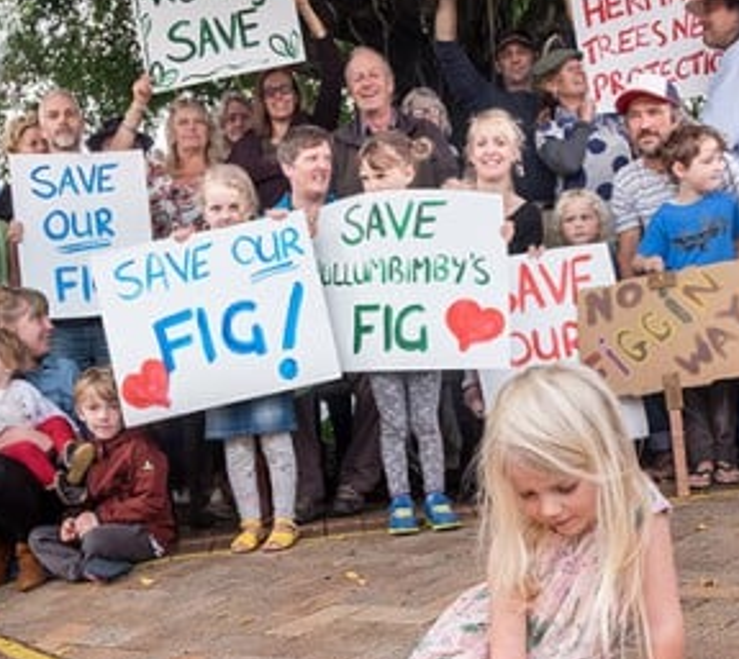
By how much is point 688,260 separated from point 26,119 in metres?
3.59

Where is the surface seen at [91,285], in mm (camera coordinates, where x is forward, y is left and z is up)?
(6326, 1479, 232)

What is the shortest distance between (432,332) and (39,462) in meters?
1.84

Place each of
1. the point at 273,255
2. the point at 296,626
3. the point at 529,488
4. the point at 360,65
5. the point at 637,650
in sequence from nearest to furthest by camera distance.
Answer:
1. the point at 529,488
2. the point at 637,650
3. the point at 296,626
4. the point at 273,255
5. the point at 360,65

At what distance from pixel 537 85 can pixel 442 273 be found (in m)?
2.21

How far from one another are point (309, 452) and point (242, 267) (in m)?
1.04

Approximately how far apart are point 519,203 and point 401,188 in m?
0.95

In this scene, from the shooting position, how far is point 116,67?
11676mm

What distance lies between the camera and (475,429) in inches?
257

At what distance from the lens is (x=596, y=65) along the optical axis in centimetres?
647

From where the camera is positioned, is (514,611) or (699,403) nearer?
(514,611)

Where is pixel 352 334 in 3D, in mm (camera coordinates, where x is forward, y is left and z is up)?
(5479, 79, -23)

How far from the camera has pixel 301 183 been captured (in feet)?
18.6

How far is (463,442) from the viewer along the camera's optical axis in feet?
21.3

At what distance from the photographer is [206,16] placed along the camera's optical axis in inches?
272

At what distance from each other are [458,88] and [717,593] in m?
3.97

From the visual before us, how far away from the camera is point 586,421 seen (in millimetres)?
2379

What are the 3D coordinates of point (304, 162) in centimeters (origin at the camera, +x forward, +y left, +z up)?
(568, 31, 79)

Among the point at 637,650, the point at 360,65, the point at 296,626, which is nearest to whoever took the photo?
the point at 637,650

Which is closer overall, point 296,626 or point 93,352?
point 296,626

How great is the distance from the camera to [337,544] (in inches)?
208

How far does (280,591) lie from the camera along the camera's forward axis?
452 cm

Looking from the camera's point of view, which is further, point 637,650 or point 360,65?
point 360,65
